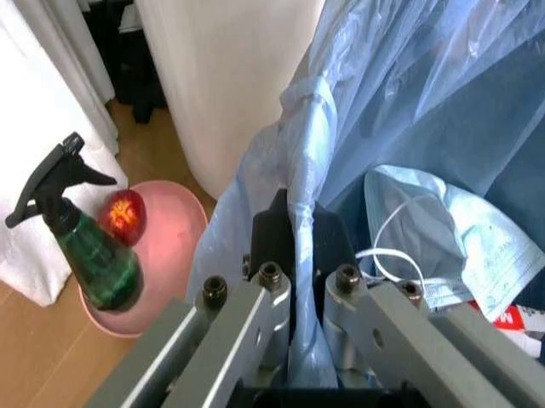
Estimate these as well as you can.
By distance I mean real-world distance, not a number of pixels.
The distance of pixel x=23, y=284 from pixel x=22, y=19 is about 26.1 centimetres.
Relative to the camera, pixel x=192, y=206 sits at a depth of 48.6 centimetres.
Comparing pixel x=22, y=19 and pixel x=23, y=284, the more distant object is pixel x=23, y=284.
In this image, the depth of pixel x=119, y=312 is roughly 41.6 centimetres.
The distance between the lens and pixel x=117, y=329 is 40.8 centimetres.
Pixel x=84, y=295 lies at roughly 41.5 centimetres from the camera.
